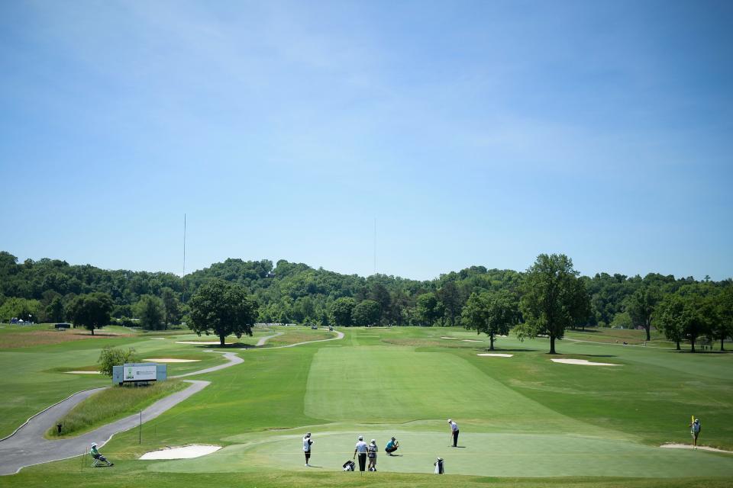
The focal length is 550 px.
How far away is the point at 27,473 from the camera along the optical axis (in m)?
30.1

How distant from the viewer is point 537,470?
2903 cm

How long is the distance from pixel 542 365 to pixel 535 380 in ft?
40.6

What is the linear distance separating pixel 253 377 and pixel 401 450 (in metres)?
39.9

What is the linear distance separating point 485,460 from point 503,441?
642cm

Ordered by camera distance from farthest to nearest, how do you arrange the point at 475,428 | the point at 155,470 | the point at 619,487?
the point at 475,428
the point at 155,470
the point at 619,487

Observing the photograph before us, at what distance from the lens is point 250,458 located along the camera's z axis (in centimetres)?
3234

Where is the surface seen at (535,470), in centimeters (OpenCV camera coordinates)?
(894, 1197, 2902)

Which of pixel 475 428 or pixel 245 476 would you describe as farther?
pixel 475 428

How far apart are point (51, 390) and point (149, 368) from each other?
10353 millimetres

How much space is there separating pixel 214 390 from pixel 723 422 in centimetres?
4864

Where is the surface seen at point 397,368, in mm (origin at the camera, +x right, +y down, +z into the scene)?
(4209, 16993, 74688)

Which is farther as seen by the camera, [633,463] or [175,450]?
[175,450]

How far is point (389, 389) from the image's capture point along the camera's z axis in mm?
60281

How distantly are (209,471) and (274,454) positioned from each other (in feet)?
17.7

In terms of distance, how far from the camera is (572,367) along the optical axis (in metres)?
76.4

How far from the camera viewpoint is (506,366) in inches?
3012

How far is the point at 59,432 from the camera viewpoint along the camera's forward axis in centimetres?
4259

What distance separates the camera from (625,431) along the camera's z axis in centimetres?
4134

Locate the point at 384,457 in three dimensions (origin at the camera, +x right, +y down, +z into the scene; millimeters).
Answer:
(1073, 12762, 32812)

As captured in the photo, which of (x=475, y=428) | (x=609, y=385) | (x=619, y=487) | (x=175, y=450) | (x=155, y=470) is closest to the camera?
(x=619, y=487)

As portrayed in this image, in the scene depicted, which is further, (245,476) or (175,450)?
(175,450)

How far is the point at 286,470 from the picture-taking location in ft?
94.8
